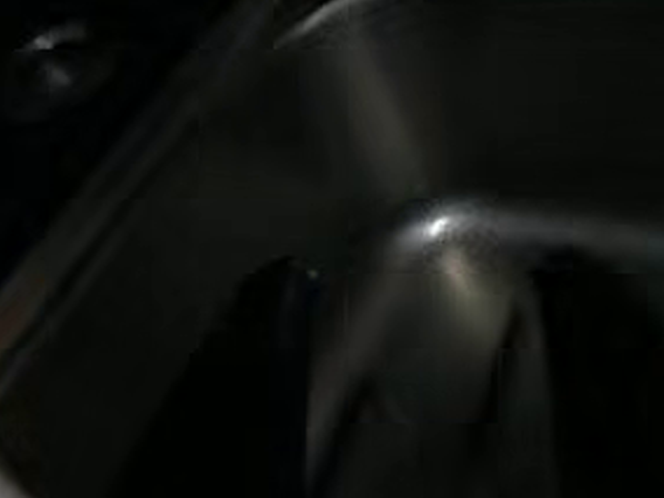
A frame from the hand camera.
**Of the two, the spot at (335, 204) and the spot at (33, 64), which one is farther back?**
The spot at (335, 204) is farther.

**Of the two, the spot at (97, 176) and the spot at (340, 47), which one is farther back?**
The spot at (340, 47) is farther.

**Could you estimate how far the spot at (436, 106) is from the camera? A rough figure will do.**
Close to 586 millimetres.

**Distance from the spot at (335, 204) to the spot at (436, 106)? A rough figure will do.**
About 88 millimetres, straight-line.

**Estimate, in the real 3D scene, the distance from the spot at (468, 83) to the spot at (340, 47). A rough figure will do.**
roughly 80 millimetres

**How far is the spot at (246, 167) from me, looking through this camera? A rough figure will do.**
Depth: 531 millimetres.

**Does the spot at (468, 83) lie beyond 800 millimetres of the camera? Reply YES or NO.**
NO

